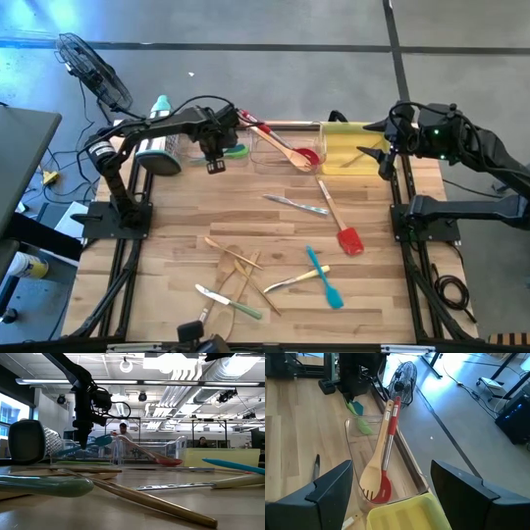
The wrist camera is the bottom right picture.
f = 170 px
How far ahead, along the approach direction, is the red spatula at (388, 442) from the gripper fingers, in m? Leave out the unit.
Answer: 0.359
